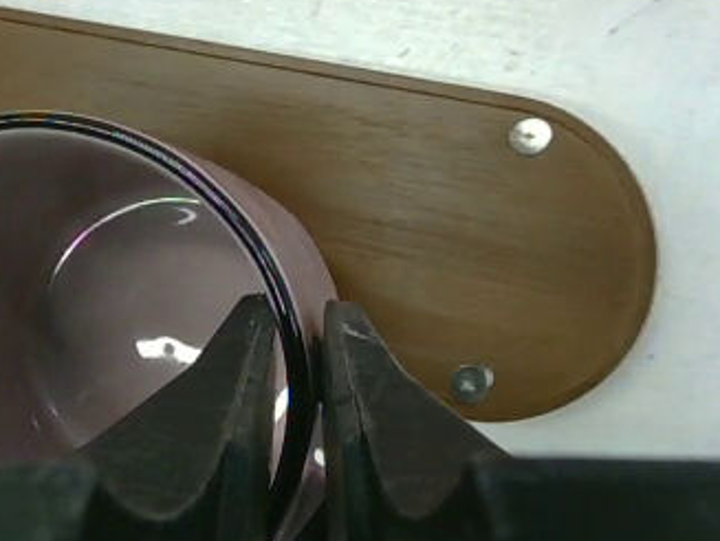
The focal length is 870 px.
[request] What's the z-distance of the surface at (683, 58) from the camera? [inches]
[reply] 11.3
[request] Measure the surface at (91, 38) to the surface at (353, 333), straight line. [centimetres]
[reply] 20.4
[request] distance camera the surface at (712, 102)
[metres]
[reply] 0.286
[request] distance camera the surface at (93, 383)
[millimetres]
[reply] 206
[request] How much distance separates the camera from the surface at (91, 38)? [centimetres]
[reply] 28.5
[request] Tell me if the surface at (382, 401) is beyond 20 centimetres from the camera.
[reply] no
